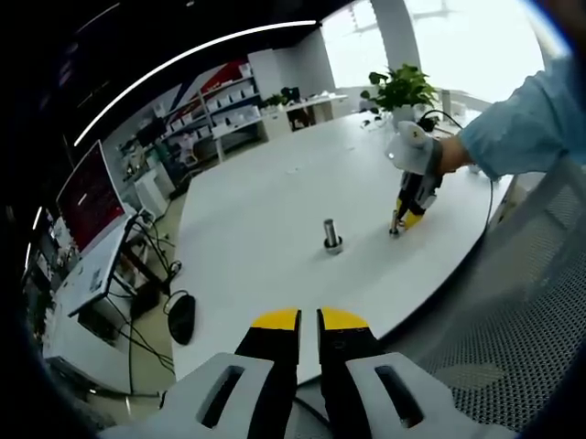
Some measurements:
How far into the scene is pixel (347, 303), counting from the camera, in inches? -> 11.1 inches
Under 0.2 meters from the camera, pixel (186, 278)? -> no
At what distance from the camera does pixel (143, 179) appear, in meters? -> 2.460 meters
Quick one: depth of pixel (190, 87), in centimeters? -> 362.5 centimeters
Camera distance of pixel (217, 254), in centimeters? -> 45.2 centimeters
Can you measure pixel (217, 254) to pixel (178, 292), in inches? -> 5.8 inches
